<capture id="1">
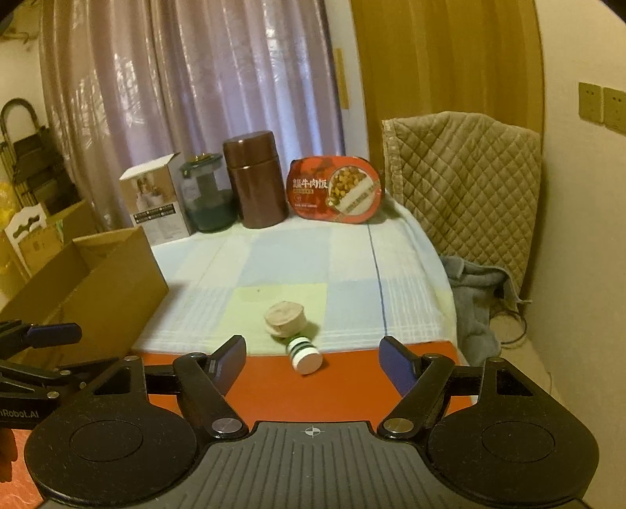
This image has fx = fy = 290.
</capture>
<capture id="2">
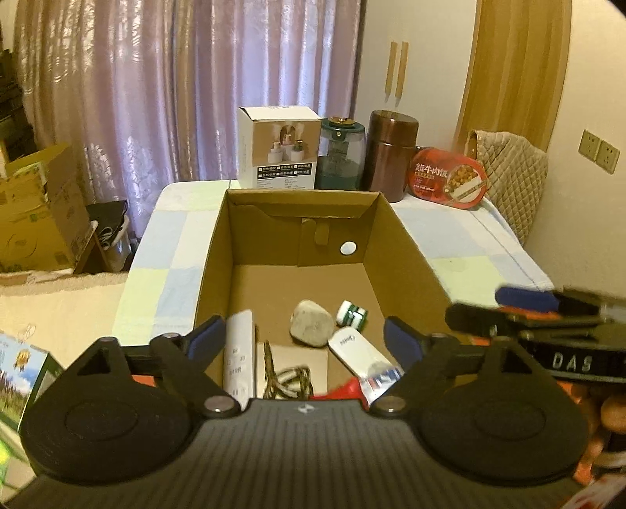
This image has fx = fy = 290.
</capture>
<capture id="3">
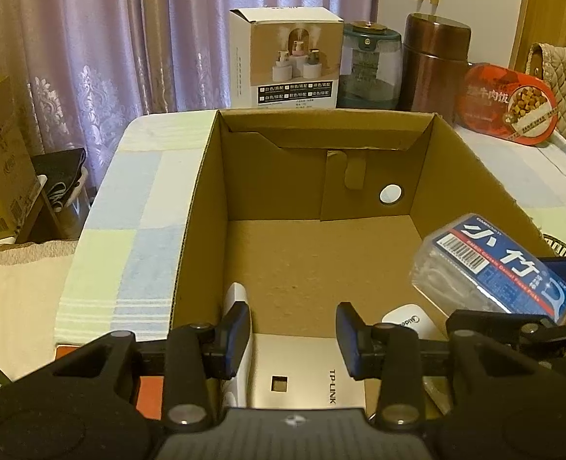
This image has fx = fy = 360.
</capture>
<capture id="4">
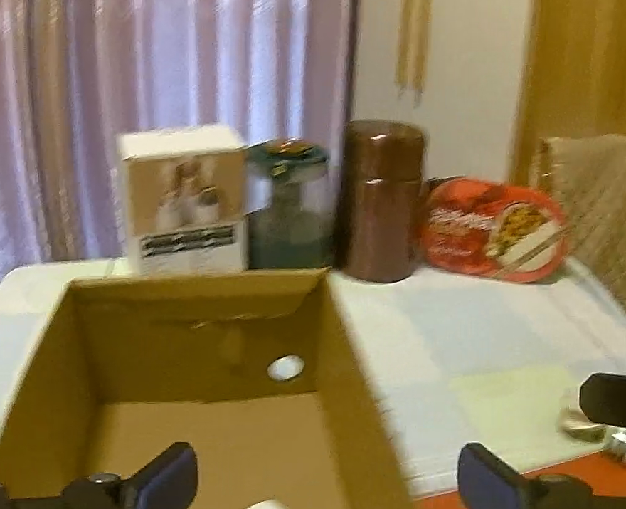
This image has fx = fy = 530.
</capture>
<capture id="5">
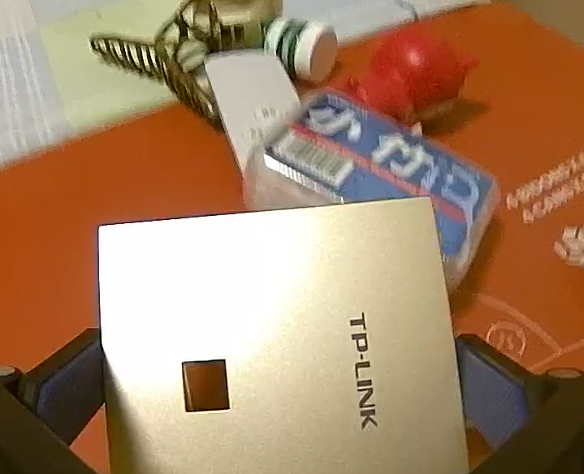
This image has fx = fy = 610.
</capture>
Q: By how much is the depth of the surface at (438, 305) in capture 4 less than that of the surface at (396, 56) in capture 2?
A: 9.3 inches
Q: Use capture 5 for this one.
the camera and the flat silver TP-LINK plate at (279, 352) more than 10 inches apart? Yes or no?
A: no
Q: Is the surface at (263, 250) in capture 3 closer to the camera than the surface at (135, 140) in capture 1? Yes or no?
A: yes
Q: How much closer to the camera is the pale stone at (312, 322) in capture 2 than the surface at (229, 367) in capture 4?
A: 4.9 inches
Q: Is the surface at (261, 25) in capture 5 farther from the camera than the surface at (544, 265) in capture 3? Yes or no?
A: yes
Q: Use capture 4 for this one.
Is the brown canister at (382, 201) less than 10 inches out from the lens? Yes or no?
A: no
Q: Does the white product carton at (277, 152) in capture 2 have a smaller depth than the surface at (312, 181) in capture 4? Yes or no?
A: yes
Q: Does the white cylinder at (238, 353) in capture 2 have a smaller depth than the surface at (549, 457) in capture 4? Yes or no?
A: yes
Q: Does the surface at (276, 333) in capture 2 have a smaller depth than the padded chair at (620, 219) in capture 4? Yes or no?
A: yes
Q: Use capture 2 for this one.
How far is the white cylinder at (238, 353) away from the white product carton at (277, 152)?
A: roughly 14.2 inches
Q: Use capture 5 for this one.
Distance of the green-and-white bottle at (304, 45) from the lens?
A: roughly 11.7 inches
